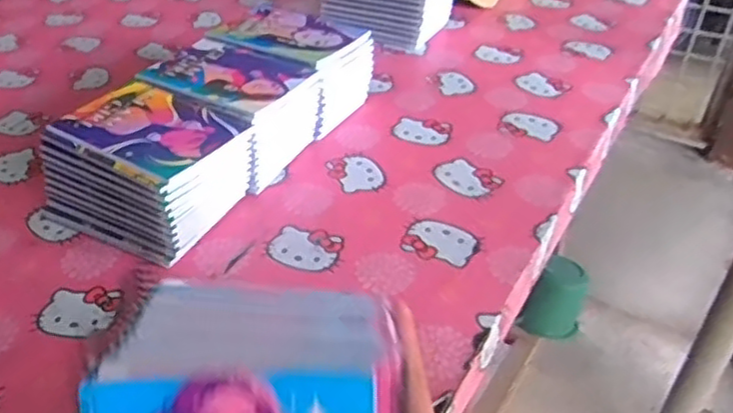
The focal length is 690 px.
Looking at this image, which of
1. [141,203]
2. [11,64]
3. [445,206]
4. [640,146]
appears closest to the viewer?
[141,203]

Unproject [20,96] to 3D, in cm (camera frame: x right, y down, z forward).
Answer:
(-57.6, -18.3, 105.3)

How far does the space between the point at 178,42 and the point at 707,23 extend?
51.47 inches

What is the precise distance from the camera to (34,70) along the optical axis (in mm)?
1138

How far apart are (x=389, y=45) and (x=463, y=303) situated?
0.693m

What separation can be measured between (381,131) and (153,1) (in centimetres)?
73.0

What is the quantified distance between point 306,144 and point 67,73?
506 mm

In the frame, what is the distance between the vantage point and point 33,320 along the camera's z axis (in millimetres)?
664

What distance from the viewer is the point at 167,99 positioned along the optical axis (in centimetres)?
83.1

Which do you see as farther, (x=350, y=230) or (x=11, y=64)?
(x=11, y=64)

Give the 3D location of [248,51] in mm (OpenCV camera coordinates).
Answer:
(-169, -220, 953)

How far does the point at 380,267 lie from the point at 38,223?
1.358ft

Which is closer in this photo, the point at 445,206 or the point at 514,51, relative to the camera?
the point at 445,206

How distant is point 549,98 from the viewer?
3.853 ft

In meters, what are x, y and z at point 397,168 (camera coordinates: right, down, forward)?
(0.035, -0.052, 0.953)

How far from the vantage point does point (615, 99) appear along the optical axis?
3.891ft

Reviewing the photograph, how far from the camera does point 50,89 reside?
1083mm

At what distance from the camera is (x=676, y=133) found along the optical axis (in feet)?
6.503

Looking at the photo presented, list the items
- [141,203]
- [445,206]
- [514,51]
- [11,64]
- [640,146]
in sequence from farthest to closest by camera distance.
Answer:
[640,146] > [514,51] > [11,64] > [445,206] > [141,203]

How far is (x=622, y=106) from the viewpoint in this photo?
1.181m

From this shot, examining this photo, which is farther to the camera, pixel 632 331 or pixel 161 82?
pixel 632 331

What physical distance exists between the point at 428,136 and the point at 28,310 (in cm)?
60.4

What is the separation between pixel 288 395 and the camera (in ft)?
1.151
